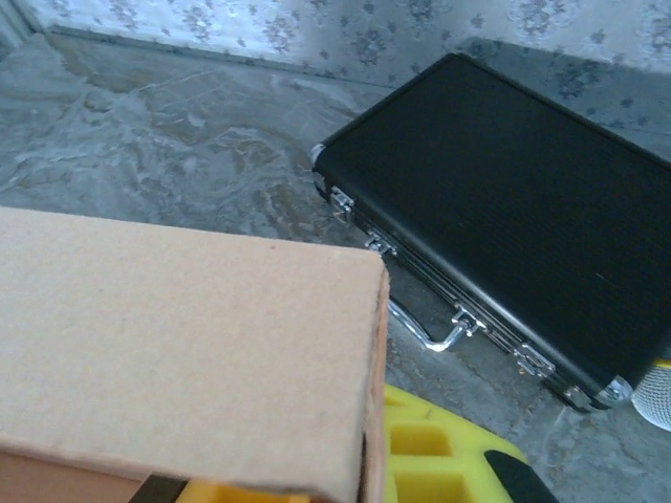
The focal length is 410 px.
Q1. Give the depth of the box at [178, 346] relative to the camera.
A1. About 0.068 m

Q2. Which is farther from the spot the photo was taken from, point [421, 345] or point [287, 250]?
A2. Point [421, 345]

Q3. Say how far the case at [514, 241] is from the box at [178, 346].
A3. About 0.284 m

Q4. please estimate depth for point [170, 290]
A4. About 0.075 m

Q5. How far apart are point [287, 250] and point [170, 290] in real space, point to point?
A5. About 0.023 m

